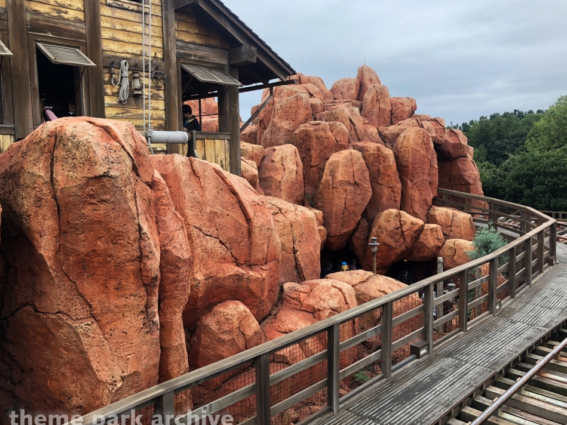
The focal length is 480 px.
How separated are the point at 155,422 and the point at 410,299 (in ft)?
26.7

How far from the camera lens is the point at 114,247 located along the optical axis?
15.8 ft

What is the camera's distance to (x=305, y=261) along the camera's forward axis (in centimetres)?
1180

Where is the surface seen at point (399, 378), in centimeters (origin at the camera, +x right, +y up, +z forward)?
(134, -192, 558)

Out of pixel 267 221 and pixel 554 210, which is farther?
pixel 554 210

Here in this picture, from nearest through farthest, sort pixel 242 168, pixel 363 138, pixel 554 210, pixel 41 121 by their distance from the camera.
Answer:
1. pixel 41 121
2. pixel 242 168
3. pixel 363 138
4. pixel 554 210

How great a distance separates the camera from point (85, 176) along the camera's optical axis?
4651mm

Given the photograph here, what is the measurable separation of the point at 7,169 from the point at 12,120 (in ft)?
13.1

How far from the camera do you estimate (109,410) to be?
326 cm

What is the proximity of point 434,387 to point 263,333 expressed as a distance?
129 inches

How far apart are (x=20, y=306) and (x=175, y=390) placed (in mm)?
2233

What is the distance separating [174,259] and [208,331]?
186cm

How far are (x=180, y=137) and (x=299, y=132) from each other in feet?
38.2

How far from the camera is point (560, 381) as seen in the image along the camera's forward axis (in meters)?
5.82

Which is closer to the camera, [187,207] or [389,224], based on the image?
[187,207]

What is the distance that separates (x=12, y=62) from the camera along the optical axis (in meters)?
8.42

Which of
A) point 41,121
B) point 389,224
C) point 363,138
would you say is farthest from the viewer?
point 363,138

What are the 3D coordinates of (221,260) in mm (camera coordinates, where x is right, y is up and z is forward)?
(-955, -739, 7463)

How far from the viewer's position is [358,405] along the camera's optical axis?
505 cm

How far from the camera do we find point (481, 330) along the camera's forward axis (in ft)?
22.9

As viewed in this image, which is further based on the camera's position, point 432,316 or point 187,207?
point 187,207

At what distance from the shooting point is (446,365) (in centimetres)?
591

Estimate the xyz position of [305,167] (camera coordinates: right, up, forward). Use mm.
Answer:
(910, 1908, 20451)
